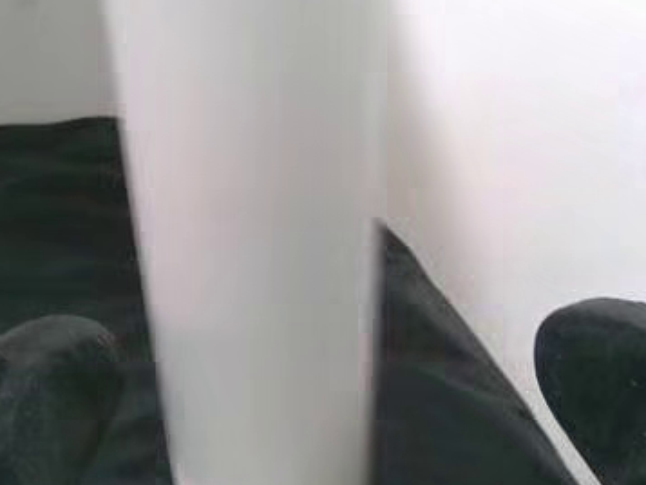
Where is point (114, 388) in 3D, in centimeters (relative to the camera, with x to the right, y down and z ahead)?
(-2.8, 1.9, 9.5)

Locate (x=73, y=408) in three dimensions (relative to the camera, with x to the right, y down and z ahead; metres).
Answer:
(-0.028, 0.019, 0.081)

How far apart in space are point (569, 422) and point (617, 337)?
0.02m

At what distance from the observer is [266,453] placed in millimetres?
101

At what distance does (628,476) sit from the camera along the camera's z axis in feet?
0.27

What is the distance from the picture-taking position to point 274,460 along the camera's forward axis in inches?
4.00

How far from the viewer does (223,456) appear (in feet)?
0.33

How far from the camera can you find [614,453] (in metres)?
0.09

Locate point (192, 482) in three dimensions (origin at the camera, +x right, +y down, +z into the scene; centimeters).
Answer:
(-1.9, 3.5, 10.5)

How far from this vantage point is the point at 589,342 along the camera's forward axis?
0.300 feet

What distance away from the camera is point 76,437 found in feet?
0.27

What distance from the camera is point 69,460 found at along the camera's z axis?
0.255ft

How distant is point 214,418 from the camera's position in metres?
0.10
